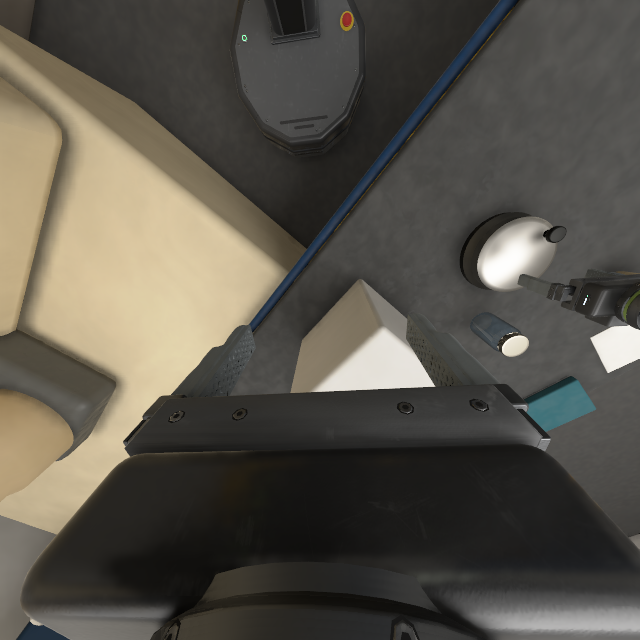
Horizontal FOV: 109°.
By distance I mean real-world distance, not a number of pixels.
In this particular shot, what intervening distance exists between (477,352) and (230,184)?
1.38 metres

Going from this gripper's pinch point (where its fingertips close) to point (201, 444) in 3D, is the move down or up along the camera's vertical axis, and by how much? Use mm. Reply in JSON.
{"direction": "down", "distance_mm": 26}

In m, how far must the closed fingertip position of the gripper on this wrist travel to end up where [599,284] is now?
0.42

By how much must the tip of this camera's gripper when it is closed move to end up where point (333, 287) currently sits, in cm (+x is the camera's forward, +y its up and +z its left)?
(51.0, 10.6, -3.4)

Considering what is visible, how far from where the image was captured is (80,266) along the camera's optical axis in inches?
30.76

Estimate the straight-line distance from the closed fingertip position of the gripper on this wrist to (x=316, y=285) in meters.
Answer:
0.52

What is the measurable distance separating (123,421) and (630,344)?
2.03 metres

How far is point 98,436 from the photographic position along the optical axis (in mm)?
1163

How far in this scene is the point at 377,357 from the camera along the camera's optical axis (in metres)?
0.39

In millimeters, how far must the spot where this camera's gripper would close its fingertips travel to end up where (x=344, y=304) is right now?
451

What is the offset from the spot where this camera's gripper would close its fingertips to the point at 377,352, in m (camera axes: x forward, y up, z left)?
(0.225, -0.048, -0.093)

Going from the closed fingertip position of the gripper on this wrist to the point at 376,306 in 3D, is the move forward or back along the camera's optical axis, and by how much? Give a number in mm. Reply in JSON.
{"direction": "forward", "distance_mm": 303}

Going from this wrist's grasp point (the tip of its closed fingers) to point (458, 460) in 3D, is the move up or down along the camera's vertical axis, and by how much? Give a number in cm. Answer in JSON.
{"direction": "down", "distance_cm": 2.3}

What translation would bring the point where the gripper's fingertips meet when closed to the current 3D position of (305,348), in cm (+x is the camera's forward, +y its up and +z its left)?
(48.4, -7.4, 4.8)

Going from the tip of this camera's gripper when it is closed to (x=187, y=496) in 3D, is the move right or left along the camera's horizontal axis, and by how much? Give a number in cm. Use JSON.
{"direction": "left", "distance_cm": 3.5}

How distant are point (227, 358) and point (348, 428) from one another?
0.09 metres

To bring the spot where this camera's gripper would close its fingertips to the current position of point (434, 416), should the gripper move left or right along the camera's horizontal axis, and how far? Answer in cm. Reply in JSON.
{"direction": "right", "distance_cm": 2.6}

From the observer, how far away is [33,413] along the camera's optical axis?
80.0 centimetres

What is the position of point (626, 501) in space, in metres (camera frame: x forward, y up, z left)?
(2.312, -1.863, -3.145)

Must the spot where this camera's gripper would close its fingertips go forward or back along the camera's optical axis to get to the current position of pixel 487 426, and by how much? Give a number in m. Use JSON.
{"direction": "back", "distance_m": 0.105}
